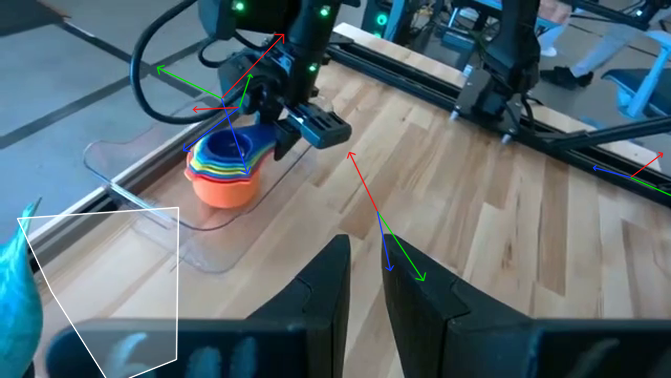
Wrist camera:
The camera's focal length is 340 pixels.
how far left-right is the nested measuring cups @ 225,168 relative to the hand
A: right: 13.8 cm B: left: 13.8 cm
B: left: 13.8 cm
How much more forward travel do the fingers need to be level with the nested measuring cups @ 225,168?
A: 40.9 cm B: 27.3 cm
B: 27.3 cm
